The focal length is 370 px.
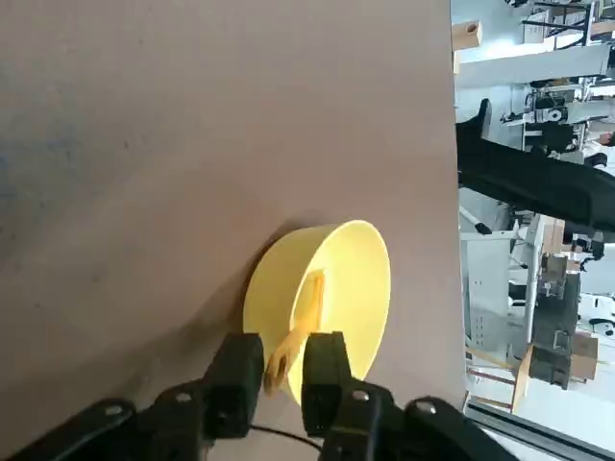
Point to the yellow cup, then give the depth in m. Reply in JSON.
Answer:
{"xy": [356, 279], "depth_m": 0.274}

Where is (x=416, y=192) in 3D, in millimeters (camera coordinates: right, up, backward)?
(120, 48, -420)

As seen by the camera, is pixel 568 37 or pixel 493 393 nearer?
pixel 493 393

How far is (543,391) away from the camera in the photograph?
303.7 cm

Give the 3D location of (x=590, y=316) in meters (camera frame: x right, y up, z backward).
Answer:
(2.502, -0.733, -3.290)

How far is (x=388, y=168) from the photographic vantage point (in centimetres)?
35.6

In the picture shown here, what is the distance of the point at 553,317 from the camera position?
2.272 metres

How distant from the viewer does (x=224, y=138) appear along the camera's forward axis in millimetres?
192

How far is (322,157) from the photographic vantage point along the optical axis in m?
0.264

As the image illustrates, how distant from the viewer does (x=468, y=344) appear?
2792mm

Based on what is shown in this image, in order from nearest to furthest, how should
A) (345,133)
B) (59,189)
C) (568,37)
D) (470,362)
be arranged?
(59,189)
(345,133)
(470,362)
(568,37)

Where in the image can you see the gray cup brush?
(298, 327)

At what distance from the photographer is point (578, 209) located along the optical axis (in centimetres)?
70.2

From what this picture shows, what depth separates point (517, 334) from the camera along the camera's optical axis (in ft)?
8.197

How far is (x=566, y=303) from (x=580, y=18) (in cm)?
344.9

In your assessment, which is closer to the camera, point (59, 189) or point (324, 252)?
point (59, 189)

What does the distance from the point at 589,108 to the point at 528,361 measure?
5.273 ft

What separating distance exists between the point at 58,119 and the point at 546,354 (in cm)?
287.6

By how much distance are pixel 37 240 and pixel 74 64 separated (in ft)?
0.212
